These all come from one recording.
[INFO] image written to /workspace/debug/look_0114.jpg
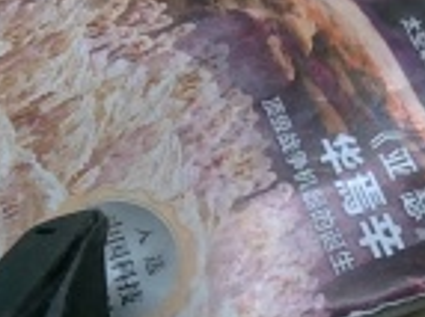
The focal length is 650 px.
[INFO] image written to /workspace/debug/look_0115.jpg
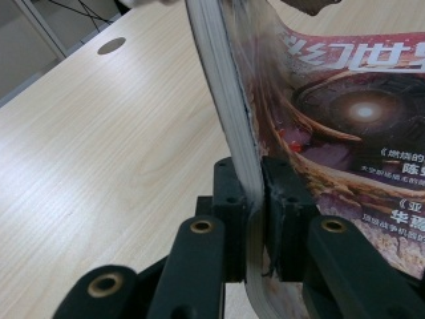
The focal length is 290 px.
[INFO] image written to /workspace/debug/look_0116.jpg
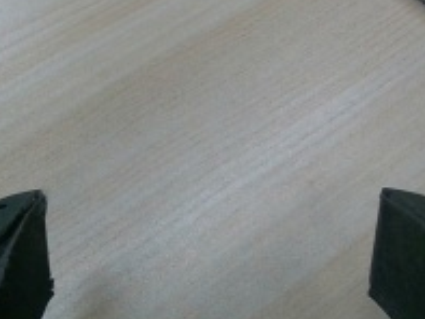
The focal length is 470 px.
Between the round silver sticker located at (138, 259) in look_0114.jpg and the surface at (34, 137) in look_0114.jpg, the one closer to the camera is the round silver sticker located at (138, 259) in look_0114.jpg.
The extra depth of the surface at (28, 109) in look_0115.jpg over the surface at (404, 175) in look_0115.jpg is 24.4cm.
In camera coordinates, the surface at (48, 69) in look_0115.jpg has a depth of 190.1cm.
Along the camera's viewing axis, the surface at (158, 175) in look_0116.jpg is 13.2cm out.
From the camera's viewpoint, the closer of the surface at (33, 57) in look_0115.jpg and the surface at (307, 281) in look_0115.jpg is the surface at (307, 281) in look_0115.jpg.
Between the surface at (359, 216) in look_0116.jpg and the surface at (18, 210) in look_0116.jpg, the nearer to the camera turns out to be the surface at (18, 210) in look_0116.jpg.
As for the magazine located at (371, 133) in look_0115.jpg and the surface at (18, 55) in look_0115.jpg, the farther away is the surface at (18, 55) in look_0115.jpg.
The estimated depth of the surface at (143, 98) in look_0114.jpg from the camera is 12.9cm.
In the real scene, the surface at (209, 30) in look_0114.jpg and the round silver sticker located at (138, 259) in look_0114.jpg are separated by 5.4cm, point to point.
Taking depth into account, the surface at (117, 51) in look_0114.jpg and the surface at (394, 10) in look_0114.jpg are 5.7cm apart.
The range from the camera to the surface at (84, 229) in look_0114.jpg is 8.9cm.
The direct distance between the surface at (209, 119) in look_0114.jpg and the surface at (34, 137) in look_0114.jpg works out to 3.4cm.
